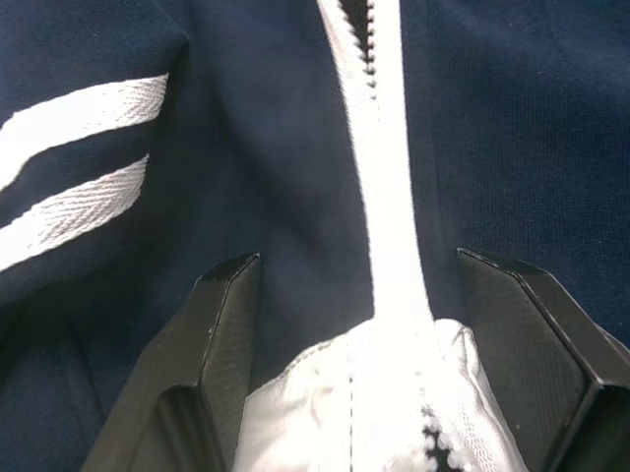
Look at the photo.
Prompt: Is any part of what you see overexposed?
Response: Yes, the white areas near the bottom

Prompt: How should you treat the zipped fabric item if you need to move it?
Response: Grip it gently, without snagging the zipper

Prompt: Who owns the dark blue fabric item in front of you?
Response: I can't tell who owns it from the photo.

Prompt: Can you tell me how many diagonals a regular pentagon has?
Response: A regular pentagon has five diagonals.

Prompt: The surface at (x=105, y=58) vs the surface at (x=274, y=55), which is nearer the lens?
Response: the surface at (x=105, y=58)

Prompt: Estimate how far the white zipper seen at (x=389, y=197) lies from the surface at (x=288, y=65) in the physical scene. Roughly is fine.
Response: 4 cm

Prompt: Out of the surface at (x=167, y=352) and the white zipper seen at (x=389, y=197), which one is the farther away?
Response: the white zipper seen at (x=389, y=197)

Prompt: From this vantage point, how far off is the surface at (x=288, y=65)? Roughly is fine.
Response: 10 cm

